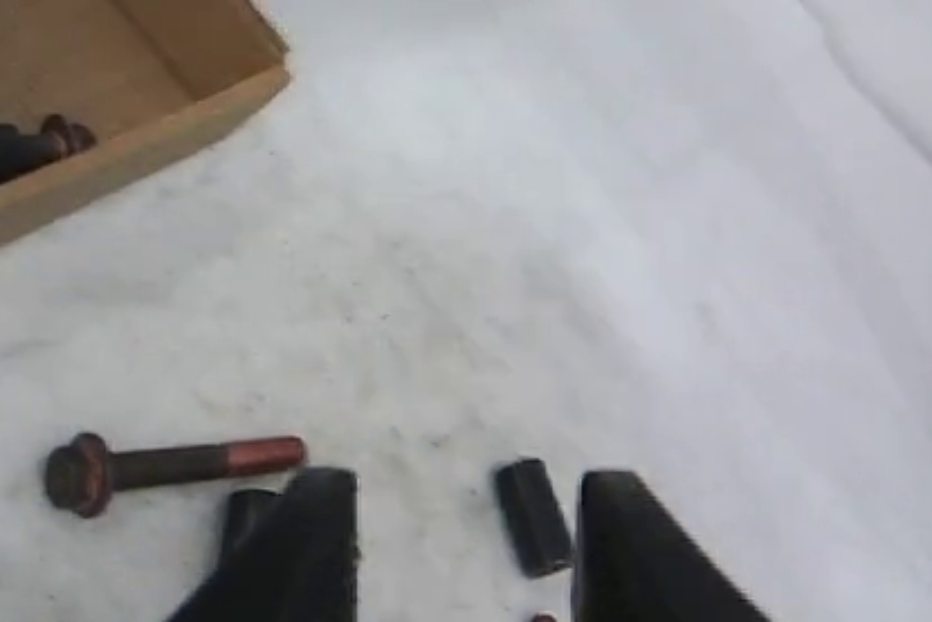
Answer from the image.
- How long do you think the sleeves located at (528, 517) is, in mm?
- 36mm
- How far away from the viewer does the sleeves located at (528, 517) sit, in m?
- 0.345m
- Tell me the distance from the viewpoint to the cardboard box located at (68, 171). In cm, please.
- 27.3cm
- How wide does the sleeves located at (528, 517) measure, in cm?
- 1.8cm
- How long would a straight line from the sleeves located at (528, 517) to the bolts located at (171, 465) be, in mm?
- 118mm
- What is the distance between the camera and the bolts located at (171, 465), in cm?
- 28.2cm
